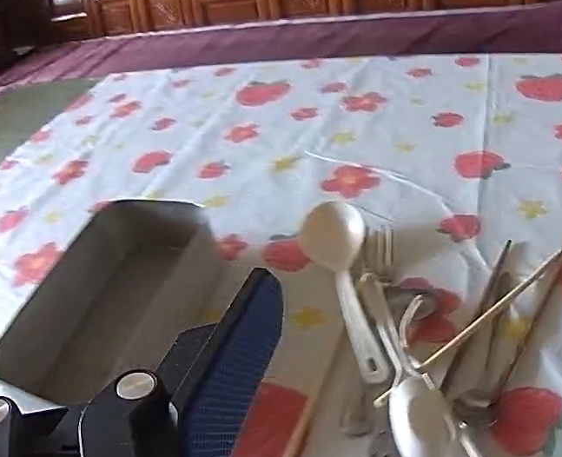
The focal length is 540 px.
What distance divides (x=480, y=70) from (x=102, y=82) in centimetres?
67.3

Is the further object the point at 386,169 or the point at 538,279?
the point at 386,169

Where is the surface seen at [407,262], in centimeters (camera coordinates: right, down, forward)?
(9.8, 2.7, 41.1)

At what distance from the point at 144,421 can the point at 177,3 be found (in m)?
1.667

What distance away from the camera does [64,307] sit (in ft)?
1.414

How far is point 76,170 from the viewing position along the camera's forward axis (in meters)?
0.675

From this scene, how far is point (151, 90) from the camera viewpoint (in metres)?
0.843

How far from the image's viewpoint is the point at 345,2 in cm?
134.1

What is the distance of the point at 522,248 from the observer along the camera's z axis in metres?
0.387

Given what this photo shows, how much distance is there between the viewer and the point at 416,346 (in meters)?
0.346

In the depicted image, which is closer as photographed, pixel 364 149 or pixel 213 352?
pixel 213 352

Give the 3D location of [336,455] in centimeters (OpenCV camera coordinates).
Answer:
(2.5, 13.5, 29.9)

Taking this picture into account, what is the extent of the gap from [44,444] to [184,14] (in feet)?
5.414

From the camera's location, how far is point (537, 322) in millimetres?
329

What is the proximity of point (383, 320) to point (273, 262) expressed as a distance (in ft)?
0.420

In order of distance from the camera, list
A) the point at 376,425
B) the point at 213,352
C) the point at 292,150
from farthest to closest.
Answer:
1. the point at 292,150
2. the point at 376,425
3. the point at 213,352

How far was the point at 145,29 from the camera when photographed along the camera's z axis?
164.8 cm

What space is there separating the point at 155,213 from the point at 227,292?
0.324 feet

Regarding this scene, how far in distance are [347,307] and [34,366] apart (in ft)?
0.841

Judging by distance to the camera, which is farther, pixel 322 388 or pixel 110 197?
pixel 110 197

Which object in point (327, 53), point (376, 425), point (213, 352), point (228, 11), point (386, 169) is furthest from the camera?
point (228, 11)

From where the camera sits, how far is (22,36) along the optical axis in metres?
1.894

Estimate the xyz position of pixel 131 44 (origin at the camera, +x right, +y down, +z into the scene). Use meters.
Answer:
(-0.483, -0.530, 1.537)
